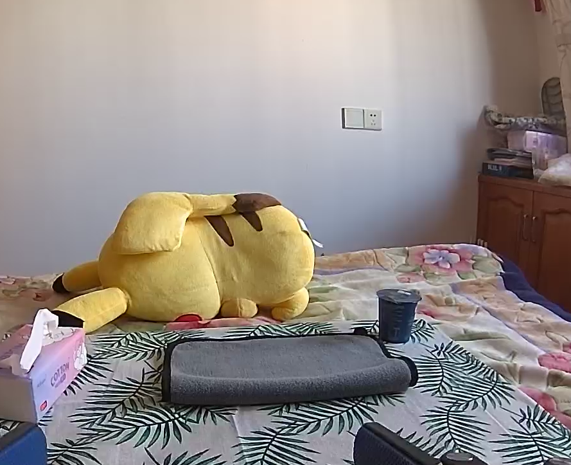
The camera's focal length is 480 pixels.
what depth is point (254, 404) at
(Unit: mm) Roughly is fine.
roughly 482 mm

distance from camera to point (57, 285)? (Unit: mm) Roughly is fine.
roughly 900 mm

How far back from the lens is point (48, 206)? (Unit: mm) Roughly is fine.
roughly 1669 mm

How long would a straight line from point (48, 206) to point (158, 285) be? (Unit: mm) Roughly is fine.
roughly 1166 mm

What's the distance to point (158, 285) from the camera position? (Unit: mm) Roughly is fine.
roughly 751 mm

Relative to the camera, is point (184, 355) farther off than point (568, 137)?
no

